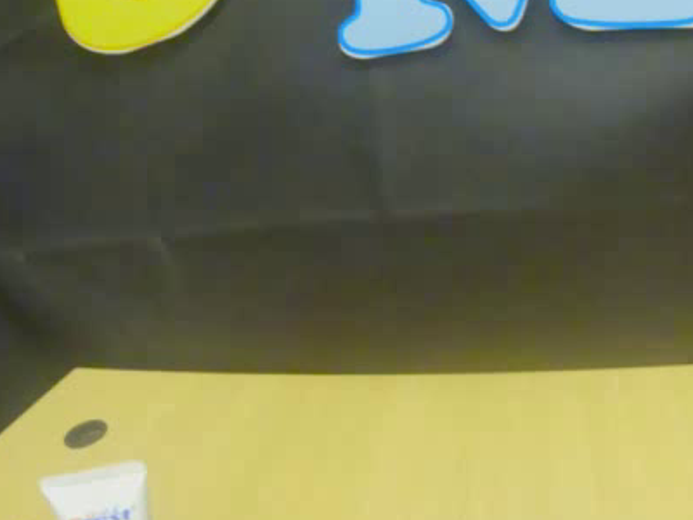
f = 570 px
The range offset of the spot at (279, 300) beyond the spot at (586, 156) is 18.2 centimeters.
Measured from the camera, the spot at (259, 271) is 64.6 centimeters away.
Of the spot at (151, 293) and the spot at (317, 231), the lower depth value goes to the spot at (317, 231).
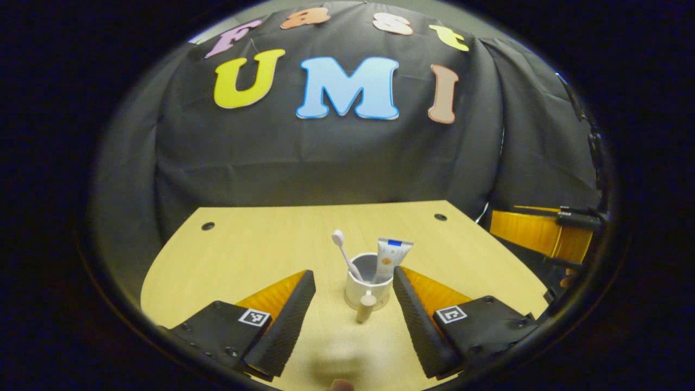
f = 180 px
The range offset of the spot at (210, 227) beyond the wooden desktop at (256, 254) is 8.3 centimeters.
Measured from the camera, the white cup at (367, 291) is 23.4 centimeters away.
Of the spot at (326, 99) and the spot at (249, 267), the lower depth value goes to the spot at (249, 267).
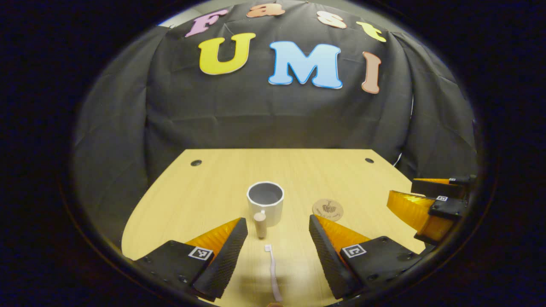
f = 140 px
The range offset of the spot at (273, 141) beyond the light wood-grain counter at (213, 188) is 30.8 centimeters.
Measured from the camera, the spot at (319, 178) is 48.9 centimeters away.
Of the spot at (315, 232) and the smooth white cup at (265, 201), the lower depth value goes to the spot at (315, 232).
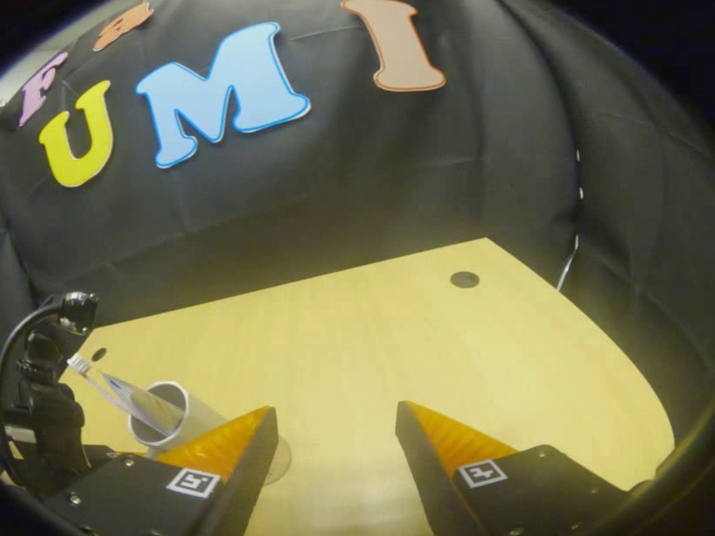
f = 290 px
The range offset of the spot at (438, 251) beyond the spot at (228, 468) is 53.8 centimeters.
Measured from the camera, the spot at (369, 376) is 33.6 centimeters away.
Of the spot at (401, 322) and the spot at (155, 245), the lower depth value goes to the spot at (401, 322).
